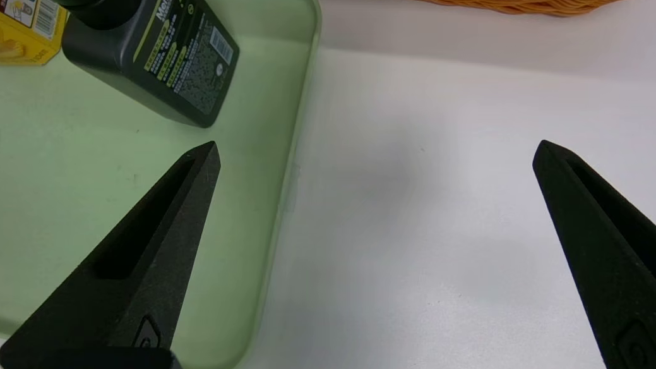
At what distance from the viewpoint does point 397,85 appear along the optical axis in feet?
0.892

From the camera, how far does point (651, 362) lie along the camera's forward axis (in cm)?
6.9

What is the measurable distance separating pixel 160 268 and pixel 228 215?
0.633 ft

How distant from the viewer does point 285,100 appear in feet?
0.912

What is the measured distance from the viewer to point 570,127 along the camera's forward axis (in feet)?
0.831

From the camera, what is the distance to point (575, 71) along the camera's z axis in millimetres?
259

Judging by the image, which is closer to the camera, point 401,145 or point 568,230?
point 568,230

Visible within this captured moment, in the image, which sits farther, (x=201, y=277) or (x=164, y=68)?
(x=201, y=277)

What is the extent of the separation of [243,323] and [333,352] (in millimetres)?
58

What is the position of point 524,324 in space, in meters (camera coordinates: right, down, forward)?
(0.116, 0.082, 0.238)

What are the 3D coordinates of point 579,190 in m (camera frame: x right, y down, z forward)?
(0.058, 0.001, 0.092)

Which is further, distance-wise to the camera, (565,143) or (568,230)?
(565,143)

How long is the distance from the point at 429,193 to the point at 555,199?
154 mm

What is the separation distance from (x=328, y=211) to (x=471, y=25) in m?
0.159

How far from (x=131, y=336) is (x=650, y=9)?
342 mm

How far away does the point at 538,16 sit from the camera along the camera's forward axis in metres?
0.268

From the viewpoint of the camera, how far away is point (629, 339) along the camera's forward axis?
75 millimetres

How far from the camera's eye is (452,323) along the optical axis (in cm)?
24.4

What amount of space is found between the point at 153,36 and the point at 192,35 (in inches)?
1.30

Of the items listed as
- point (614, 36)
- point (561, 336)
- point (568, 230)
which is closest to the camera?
point (568, 230)

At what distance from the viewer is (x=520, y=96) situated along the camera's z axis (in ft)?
0.855

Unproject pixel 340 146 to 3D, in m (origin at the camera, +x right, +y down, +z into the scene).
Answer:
(0.008, -0.025, 0.270)

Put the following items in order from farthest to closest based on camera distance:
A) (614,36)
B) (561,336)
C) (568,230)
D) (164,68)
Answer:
(614,36), (561,336), (164,68), (568,230)
